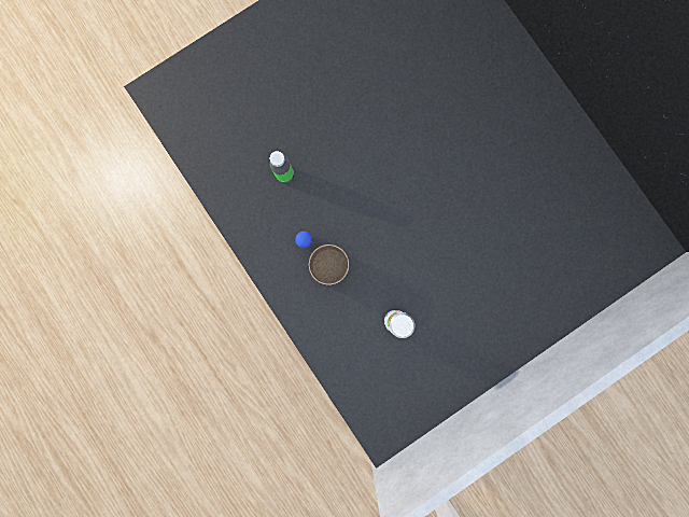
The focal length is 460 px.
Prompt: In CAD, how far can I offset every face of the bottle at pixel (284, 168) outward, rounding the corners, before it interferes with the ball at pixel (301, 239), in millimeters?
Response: About 127 mm.

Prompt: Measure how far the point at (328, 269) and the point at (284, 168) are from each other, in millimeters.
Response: About 258 mm.

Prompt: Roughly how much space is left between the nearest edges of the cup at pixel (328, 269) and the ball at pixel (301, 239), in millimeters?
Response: About 25 mm.

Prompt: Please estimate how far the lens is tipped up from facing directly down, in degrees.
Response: About 4°.

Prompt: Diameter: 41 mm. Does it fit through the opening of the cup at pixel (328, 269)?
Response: Yep.

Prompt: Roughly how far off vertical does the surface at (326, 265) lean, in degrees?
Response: About 90°.

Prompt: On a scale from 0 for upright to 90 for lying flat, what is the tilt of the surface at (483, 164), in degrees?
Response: About 90°.

